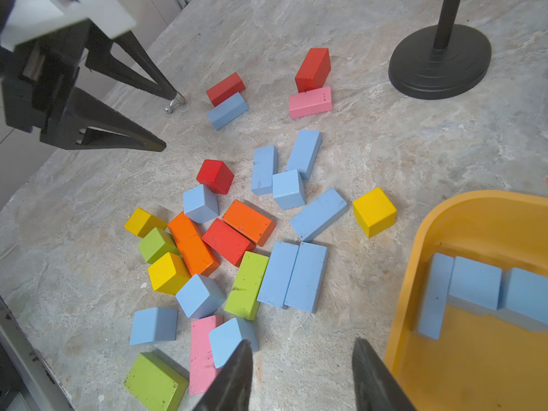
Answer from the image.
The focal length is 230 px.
If you crop this photo from the bottom edge upward, is the blue block at x=327, y=209 the last of the two to be cut away, compared with the green brick at x=153, y=381? -> yes
Which border of the image, right or left, is nearer to the green brick at x=153, y=381? -> left
Trimming the image from the top edge downward, which of the pink brick at x=313, y=101 or the green brick at x=153, y=381 stays visible longer? -> the green brick
Which direction, right or left as seen in the image, should the pink brick at x=313, y=101 be nudged to get it closer to the green brick at x=153, y=381? -> left
Trimming the image from the bottom edge upward, which of the blue block at x=327, y=209 or the pink brick at x=313, y=101 stays visible longer? -> the pink brick
